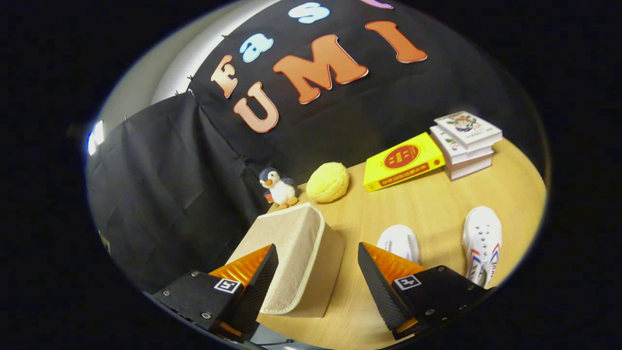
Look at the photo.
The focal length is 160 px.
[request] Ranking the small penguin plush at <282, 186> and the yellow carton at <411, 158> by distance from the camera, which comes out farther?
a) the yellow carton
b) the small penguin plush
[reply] b)
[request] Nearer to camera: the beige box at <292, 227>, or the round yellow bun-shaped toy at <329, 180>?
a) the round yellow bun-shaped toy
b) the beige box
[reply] b)
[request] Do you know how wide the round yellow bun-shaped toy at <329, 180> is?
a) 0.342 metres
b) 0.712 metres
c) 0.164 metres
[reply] c)
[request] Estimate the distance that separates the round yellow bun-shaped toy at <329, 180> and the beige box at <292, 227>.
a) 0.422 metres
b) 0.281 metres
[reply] b)
